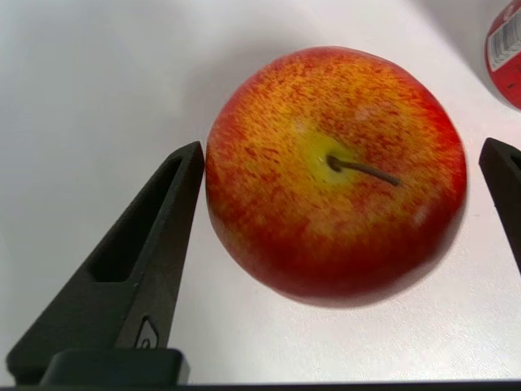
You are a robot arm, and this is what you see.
the apple near (337, 156) depth from viewpoint: 4 in
the apple near (337, 156) width (real): 3 in
